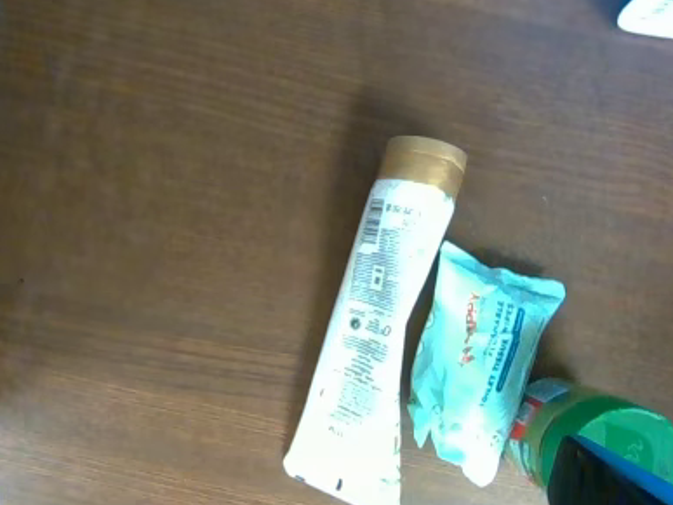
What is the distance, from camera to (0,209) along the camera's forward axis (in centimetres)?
33.3

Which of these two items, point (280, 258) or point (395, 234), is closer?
point (395, 234)

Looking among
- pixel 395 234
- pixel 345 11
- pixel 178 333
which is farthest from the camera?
pixel 345 11

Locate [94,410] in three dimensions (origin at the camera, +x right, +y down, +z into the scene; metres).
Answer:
(-0.151, 0.098, 0.336)

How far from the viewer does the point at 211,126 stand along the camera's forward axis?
353mm

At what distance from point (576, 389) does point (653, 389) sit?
0.084 meters

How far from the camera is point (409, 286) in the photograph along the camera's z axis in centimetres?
31.7

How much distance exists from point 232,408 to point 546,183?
0.247 metres

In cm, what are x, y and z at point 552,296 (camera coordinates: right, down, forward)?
(13.1, 2.8, 36.0)

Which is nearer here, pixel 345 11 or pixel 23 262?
pixel 23 262

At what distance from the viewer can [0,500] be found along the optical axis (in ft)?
1.069

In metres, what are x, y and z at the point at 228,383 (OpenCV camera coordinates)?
(-0.068, 0.082, 0.347)

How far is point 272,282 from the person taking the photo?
353 mm

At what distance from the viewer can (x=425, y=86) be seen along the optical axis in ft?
1.220

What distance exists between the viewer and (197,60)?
1.160 ft

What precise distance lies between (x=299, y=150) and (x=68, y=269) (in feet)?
0.535

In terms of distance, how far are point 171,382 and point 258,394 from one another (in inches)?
2.17

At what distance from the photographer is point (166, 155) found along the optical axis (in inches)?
13.71

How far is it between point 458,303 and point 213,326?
0.148 m

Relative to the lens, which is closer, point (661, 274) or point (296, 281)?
point (296, 281)

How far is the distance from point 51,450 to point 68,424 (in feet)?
0.065

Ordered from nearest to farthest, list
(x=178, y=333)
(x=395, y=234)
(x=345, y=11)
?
(x=395, y=234) < (x=178, y=333) < (x=345, y=11)

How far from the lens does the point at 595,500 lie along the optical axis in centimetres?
8.1
